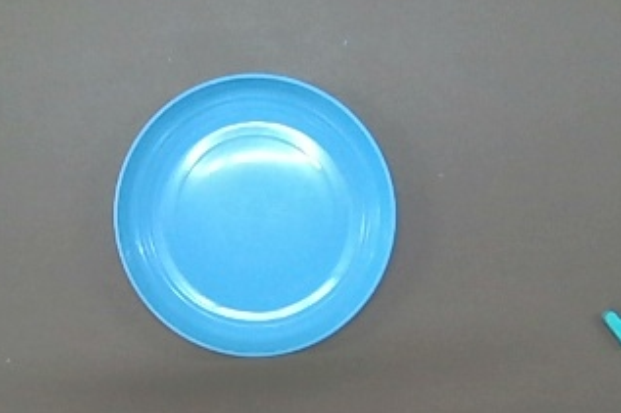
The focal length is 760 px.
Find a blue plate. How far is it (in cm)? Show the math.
Location: (253, 208)
Edges: (114, 215), (394, 215)
Apparent size = 394 - 114 = 280 px
Physical size ≈ 19.6 cm
Depth = focal length * physical size / apparent size = 760 * 19.6 / 280 = 53.2 cm
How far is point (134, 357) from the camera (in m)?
0.57
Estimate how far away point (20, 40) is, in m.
0.54
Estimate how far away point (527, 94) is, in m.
0.54
